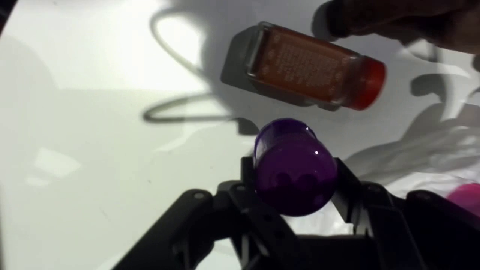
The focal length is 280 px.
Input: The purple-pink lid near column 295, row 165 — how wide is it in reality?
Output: Somewhere near 0.041 m.
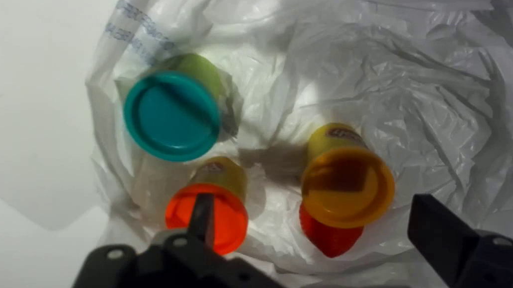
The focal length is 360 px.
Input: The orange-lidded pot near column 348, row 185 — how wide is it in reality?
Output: Somewhere near 0.059 m.
